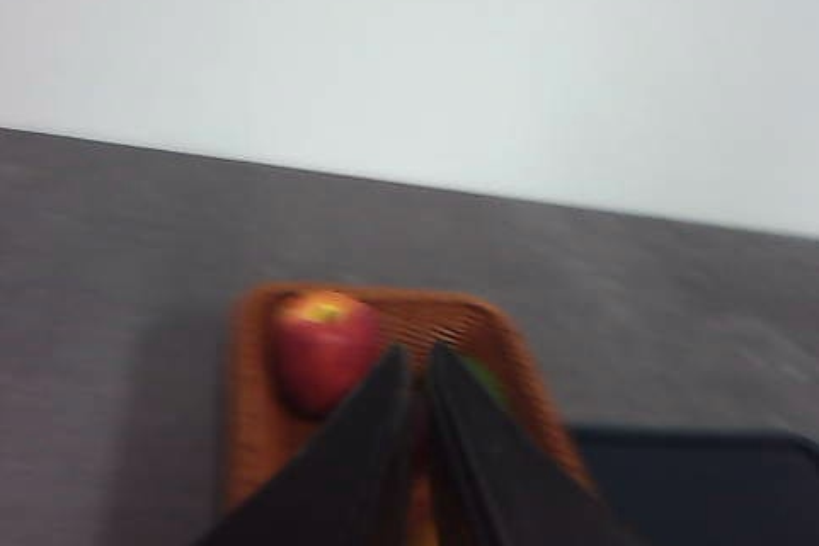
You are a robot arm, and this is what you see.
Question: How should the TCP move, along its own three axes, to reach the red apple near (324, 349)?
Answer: left 5.8 centimetres, down 18.4 centimetres and forward 29.0 centimetres

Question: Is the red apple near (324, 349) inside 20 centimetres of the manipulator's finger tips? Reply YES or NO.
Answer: NO

